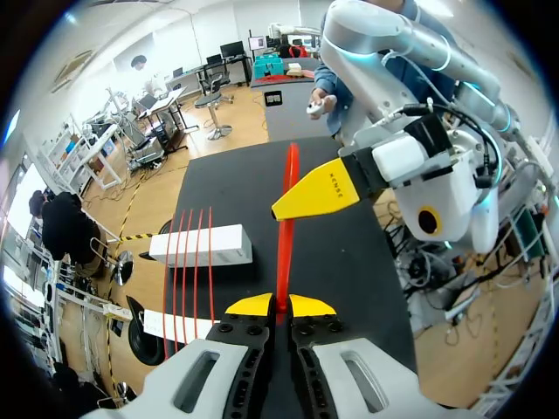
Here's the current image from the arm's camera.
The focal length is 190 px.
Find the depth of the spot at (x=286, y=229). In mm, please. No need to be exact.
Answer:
114
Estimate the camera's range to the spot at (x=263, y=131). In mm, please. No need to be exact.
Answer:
2251
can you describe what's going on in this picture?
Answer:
a gripper with yellow tips is holding a red strip upright over a dark table, and a white robot arm with a yellow tip is right beside it. on the left, several thin red strands stand by white blocks. behind that is a bright lab with desks, monitors, chairs and a few people.
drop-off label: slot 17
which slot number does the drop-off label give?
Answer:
the label says slot 17.
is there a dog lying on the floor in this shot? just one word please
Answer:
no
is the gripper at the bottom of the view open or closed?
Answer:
it's nearly closed, with its yellow tips pinching a red strip.
